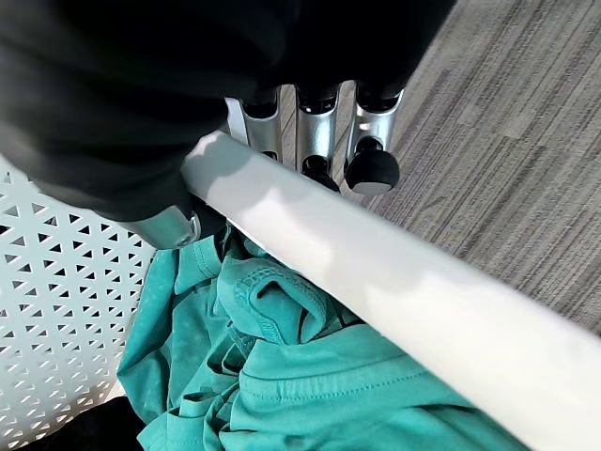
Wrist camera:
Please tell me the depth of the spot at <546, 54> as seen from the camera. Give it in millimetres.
594

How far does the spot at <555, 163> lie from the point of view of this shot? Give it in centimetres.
56.1

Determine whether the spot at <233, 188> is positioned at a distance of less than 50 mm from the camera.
no

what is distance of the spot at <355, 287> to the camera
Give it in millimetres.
71

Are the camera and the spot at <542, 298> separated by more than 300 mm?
yes

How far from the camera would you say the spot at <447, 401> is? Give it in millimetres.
102

